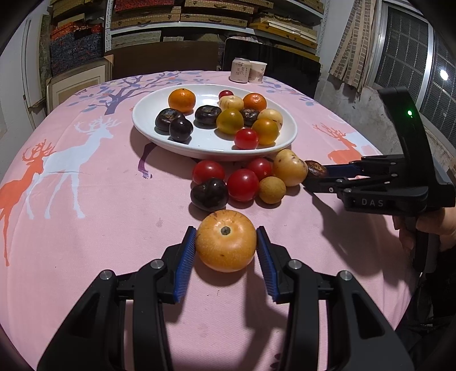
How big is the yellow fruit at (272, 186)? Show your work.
Real size: about 2.7 cm
Opposite edges: (271, 204), (273, 176)
Size in the image = sqrt((273 - 271)^2 + (204 - 176)^2) = 28 px
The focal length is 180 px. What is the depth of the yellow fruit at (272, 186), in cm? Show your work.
Distance from the camera = focal length * real size / size in the image = 180 * 2.7 / 28 = 17.4 cm
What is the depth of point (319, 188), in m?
0.179
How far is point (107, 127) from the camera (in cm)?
24.0
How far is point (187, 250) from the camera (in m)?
0.093
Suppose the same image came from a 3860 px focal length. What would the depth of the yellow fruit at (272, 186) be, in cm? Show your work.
Distance from the camera = focal length * real size / size in the image = 3860 * 2.7 / 28 = 372.2 cm
